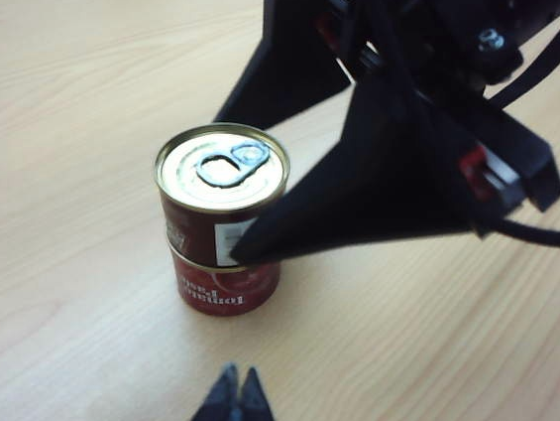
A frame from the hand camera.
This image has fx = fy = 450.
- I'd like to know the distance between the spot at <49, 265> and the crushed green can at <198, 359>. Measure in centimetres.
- This photo doesn't show any crushed green can.
